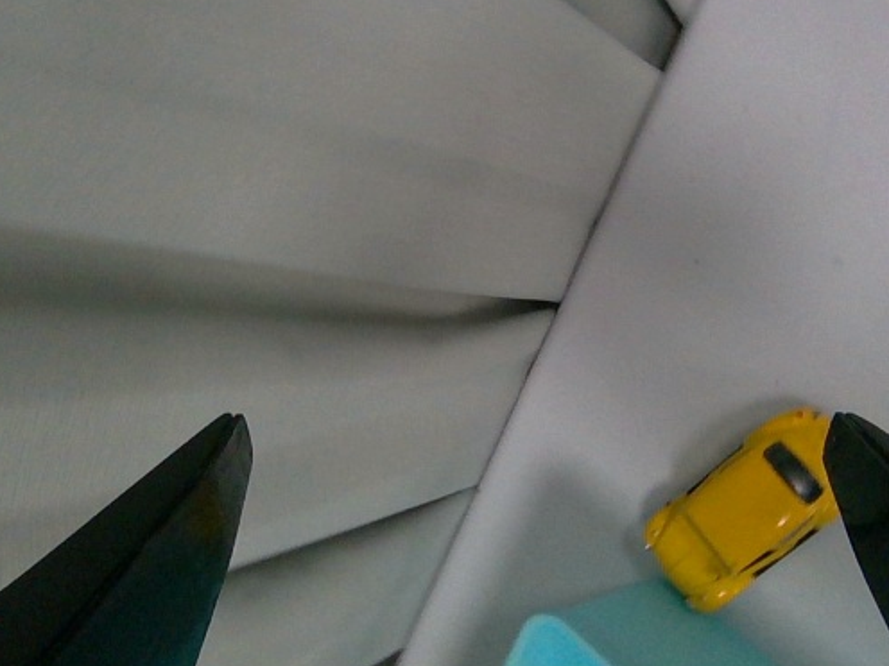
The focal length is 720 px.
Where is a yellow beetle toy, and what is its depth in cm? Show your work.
Position in the image: (744, 505)
Edge pixels: (722, 465), (791, 552)
Span in the image = √((791 − 722)² + (552 − 465)²) = 111 px
Real span ≈ 4.4 cm
Depth = focal length × real span ÷ span in the image = 720 × 4.4 ÷ 111 = 28.5 cm
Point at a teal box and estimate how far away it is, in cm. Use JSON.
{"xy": [606, 643], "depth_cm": 27.5}
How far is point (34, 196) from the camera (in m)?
0.159
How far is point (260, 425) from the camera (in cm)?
25.0
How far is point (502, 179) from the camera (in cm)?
29.6
